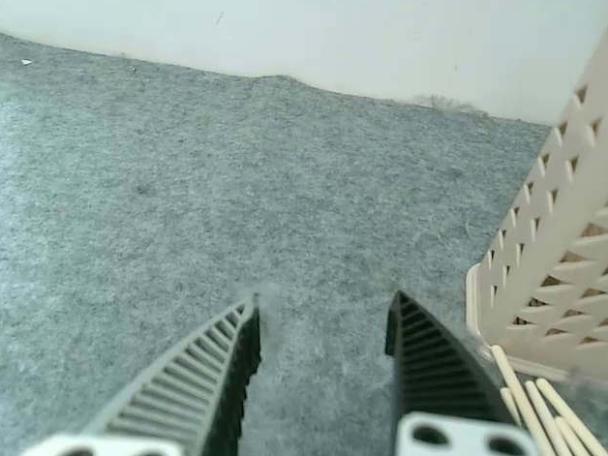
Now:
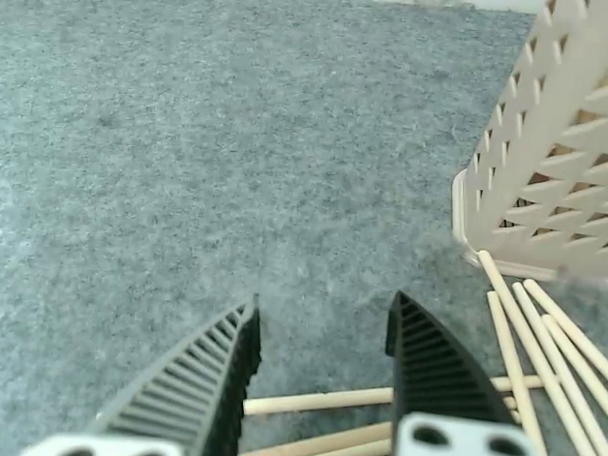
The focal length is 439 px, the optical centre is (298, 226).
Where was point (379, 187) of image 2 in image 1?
[395, 273]
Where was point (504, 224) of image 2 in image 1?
[517, 321]
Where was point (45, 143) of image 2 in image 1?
[83, 205]
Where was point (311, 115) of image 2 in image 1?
[333, 200]
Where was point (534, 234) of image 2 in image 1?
[547, 334]
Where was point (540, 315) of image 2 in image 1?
[553, 416]
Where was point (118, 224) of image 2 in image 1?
[144, 287]
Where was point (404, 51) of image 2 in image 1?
[421, 149]
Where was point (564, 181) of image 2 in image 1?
[576, 286]
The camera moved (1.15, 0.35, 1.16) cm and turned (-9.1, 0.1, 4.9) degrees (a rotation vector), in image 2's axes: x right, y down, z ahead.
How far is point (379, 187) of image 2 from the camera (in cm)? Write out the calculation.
In image 1: (395, 273)
Lens distortion: small
With the camera's turn undone = (395, 273) rotated by (9.1, -0.1, -4.9) degrees = (395, 195)
Disparity in x = 395 - 379 = 16 px
Pixels from centre = 395 - 298 = 97 px
Depth = (focal length * move right - pixels from centre * move ahead) / disparity = (439 * 1.15 - 97 * 1.16) / 16 = (504.85 - 112.52) / 16 = 392.33 / 16 = 24.5 cm
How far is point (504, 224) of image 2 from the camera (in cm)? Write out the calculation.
In image 1: (517, 321)
Lens distortion: small
With the camera's turn undone = (517, 321) rotated by (9.1, -0.1, -4.9) degrees = (516, 231)
Disparity in x = 516 - 504 = 12 px
Pixels from centre = 516 - 298 = 218 px
Depth = (focal length * move right - pixels from centre * move ahead) / disparity = (439 * 1.15 - 218 * 1.16) / 12 = (504.85 - 252.88) / 12 = 251.97 / 12 = 21.0 cm
